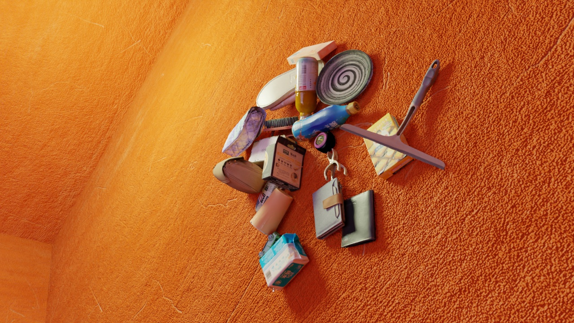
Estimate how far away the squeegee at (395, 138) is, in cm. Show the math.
Opposite edges: (437, 59), (437, 167)
True span: about 24.4 cm
Span in the image = 167 - 59 = 108 px
Focal length: about 410 px
Depth = focal length * true span / span in the image = 410 * 24.4 / 108 = 92.6 cm
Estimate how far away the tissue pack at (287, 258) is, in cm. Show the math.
Opposite edges: (300, 243), (265, 279)
True span: about 13.1 cm
Span in the image = sqrt((300 - 265)^2 + (279 - 243)^2) = 50 px
Depth = focal length * true span / span in the image = 410 * 13.1 / 50 = 107.4 cm
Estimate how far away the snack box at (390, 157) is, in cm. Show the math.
Opposite edges: (375, 122), (396, 171)
True span: about 12.5 cm
Span in the image = sqrt((396 - 375)^2 + (171 - 122)^2) = 53 px
Depth = focal length * true span / span in the image = 410 * 12.5 / 53 = 96.7 cm
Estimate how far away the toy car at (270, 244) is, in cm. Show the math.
Opposite edges: (278, 233), (258, 255)
True span: about 8.4 cm
Span in the image = sqrt((278 - 258)^2 + (255 - 233)^2) = 30 px
Depth = focal length * true span / span in the image = 410 * 8.4 / 30 = 114.8 cm
